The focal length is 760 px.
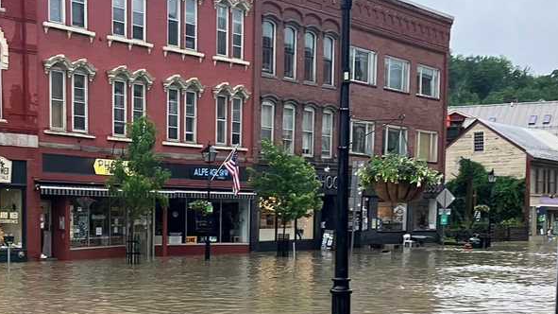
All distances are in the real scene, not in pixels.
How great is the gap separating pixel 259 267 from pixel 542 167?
43.9 metres

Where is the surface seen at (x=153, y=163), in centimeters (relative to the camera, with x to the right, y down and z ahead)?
(-453, 21, 2710)

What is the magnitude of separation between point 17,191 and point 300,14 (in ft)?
56.3

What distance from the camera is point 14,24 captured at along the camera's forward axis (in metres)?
26.3

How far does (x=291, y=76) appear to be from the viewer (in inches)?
1461

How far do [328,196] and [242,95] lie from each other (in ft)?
24.7

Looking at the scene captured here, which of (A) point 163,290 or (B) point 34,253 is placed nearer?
(A) point 163,290

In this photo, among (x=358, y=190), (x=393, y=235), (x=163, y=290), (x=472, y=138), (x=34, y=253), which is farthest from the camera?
(x=472, y=138)

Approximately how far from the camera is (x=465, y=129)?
6601cm

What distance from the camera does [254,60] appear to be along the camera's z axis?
1378 inches

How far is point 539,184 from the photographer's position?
6352cm

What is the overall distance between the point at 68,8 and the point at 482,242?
26122 millimetres

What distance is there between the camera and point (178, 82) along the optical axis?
104 feet

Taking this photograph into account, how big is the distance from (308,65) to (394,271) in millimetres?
15624

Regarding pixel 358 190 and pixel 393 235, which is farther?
pixel 393 235

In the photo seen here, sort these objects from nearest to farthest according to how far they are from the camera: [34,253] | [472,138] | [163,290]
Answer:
1. [163,290]
2. [34,253]
3. [472,138]

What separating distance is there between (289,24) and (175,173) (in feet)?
33.0

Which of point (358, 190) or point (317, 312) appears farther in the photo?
point (358, 190)

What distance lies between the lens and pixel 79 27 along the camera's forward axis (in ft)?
91.9

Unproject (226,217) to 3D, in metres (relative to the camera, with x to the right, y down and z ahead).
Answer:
(-2.36, 2.67, 33.65)

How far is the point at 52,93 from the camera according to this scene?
1072 inches

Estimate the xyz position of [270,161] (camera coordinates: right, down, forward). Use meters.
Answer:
(-0.38, 0.18, 31.96)

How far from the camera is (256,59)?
3504 cm
